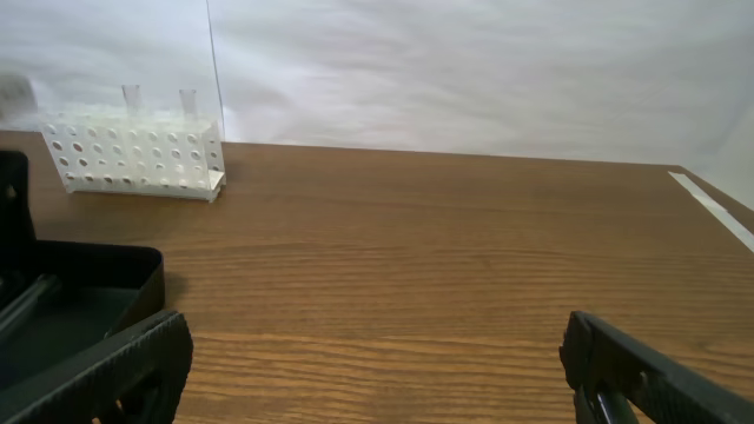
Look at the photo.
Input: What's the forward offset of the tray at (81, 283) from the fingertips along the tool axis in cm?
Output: 15.8 cm or so.
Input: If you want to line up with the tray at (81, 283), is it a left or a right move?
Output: For the tray at (81, 283), it's left.
